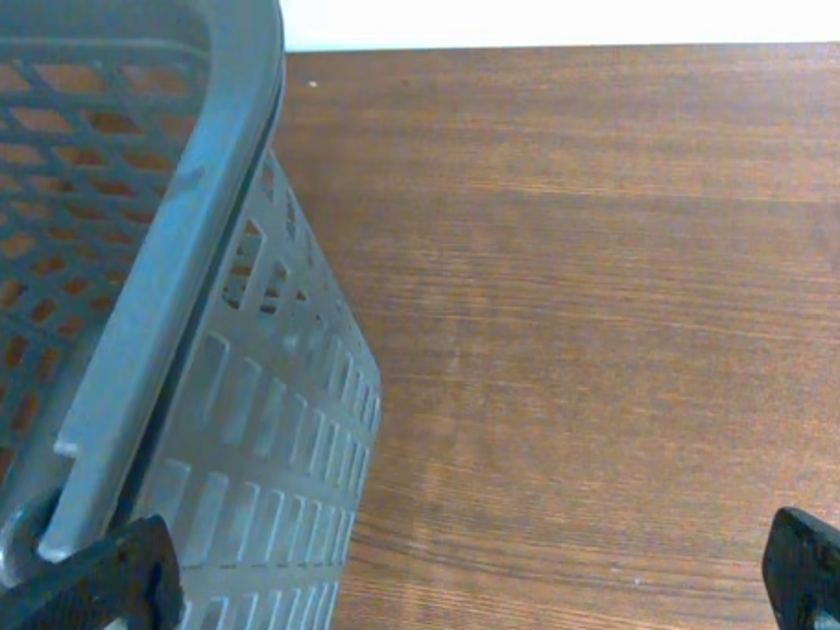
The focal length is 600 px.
[INFO] measured fingertip distance to the grey basket at [130, 372]: 7.6 cm
